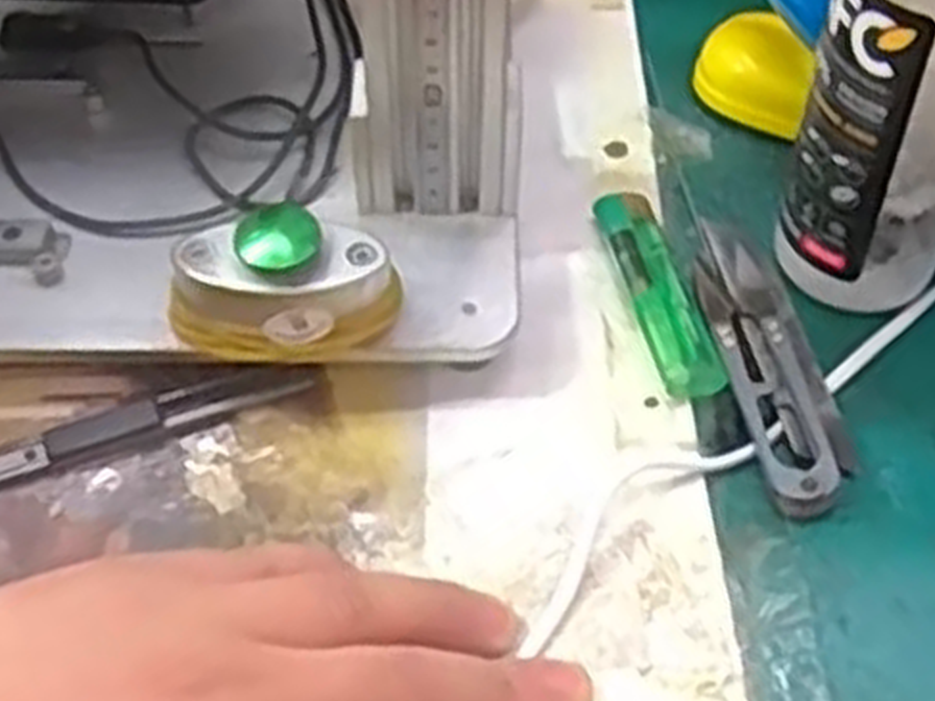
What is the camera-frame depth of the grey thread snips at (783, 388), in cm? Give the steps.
Edge pixels: (707, 219), (817, 517)
Actual size across the line of sight ≈ 9.5 cm
Size in pixels = sqrt((817 - 707)^2 + (517 - 219)^2) = 318 px
Focal length ≈ 1320 px
Distance = focal length * actual size / size in pixels = 1320 * 9.5 / 318 = 39.4 cm
